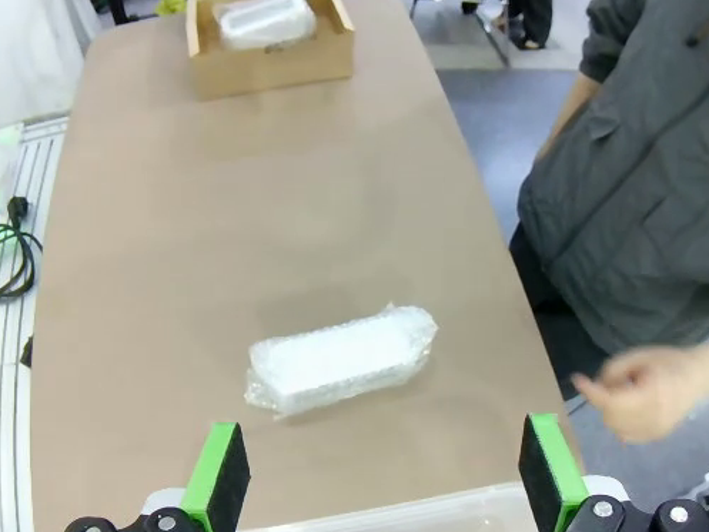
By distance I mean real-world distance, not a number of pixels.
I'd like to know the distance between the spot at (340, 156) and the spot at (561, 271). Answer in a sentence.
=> Between the spot at (340, 156) and the spot at (561, 271), the distance is 0.344 metres.
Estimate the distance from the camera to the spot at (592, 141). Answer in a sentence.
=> The range from the camera to the spot at (592, 141) is 0.579 metres.
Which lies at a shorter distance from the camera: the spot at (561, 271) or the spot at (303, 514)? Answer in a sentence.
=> Between the spot at (561, 271) and the spot at (303, 514), the one more in the foreground is the spot at (303, 514).
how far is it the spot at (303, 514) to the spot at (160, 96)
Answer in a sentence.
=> Between the spot at (303, 514) and the spot at (160, 96), the distance is 0.640 metres.
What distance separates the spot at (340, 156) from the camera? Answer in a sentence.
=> From the lens, the spot at (340, 156) is about 0.698 metres away.
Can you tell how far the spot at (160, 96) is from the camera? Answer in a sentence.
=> Relative to the camera, the spot at (160, 96) sits at a depth of 0.756 metres.
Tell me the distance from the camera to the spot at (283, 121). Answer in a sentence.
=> The camera sees the spot at (283, 121) at a depth of 0.730 metres.
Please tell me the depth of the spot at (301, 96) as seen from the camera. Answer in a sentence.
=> The camera is separated from the spot at (301, 96) by 0.758 metres.
